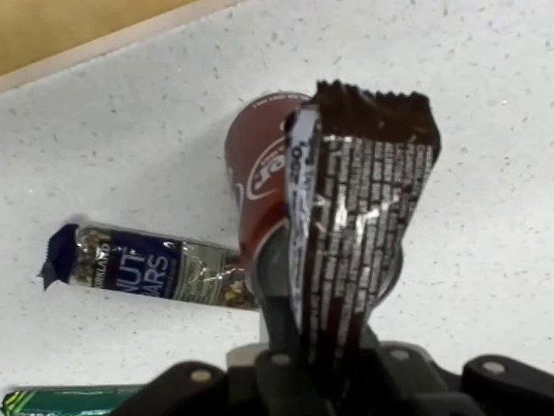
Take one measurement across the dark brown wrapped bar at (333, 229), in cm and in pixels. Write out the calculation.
Actual size ≈ 5.7 cm
Edges: (300, 334), (378, 92)
Size in the image = √((378 − 300)² + (334 − 92)²) = 254 px
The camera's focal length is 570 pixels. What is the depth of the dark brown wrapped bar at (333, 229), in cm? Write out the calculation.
Distance from the camera = focal length × actual size ÷ size in the image = 570 × 5.7 ÷ 254 = 12.8 cm
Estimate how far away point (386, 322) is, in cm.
35.6
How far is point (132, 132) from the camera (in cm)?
27.4
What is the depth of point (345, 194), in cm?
11.8
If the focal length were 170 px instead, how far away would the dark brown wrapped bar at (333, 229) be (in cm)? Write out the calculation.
Distance from the camera = focal length × actual size ÷ size in the image = 170 × 5.7 ÷ 254 = 3.8 cm
